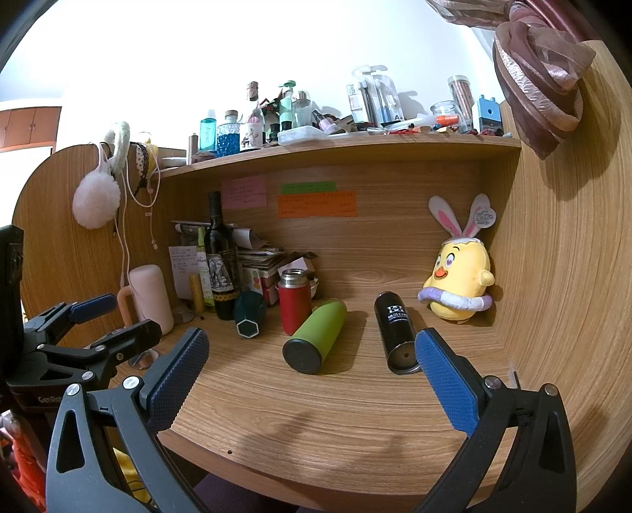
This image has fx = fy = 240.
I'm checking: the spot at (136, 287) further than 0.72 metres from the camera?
no

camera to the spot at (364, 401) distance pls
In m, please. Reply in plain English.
It's about 0.284 metres away.

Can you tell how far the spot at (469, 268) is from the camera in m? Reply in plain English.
Estimated at 0.394 metres.

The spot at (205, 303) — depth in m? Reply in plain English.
About 0.578 metres from the camera.

